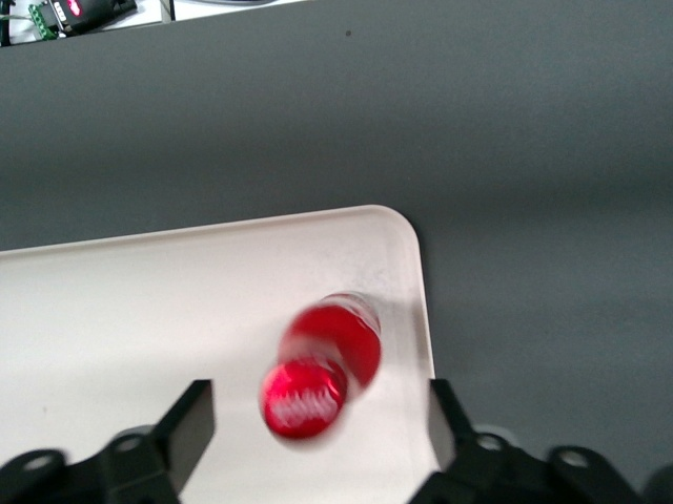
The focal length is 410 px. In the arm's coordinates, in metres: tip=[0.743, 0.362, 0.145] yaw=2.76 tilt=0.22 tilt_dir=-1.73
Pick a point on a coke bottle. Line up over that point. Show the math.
Coke bottle: at (333, 338)
Going straight down, the gripper lands at: (315, 391)
Gap right in the image ≈ 0.004 m
Gap up in the image ≈ 0.016 m
Image right, in the arm's axes = (cos(yaw), sin(yaw)) = (cos(2.76), sin(2.76)) = (-0.928, 0.372)
Image up, in the arm's axes = (-sin(yaw), cos(yaw)) = (-0.372, -0.928)
Move = gap right * image right + gap up * image up = 0.004 * (-0.928, 0.372) + 0.016 * (-0.372, -0.928) = (-0.010, -0.013) m
Target = tip + move = (0.743, 0.362) + (-0.010, -0.013) = (0.733, 0.349) m
Distance to move = sqrt((-0.010)^2 + (-0.013)^2) = 0.016 m
Lined up before the move (within 0.02 m)? 0.016 < 0.02, so yes
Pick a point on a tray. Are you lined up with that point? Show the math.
Tray: at (159, 306)
Going straight down, the gripper lands at: (315, 391)
Gap right in the image ≈ -0.140 m
Gap up in the image ≈ 0.029 m
Image right, in the arm's axes = (cos(yaw), sin(yaw)) = (cos(2.76), sin(2.76)) = (-0.928, 0.372)
Image up, in the arm's axes = (-sin(yaw), cos(yaw)) = (-0.372, -0.928)
Move = gap right * image right + gap up * image up = -0.140 * (-0.928, 0.372) + 0.029 * (-0.372, -0.928) = (0.119, -0.079) m
Target = tip + move = (0.743, 0.362) + (0.119, -0.079) = (0.862, 0.283) m
Distance to move = sqrt(0.119^2 + (-0.079)^2) = 0.143 m
Lined up (within 0.02 m)? 0.143 >= 0.02, so no
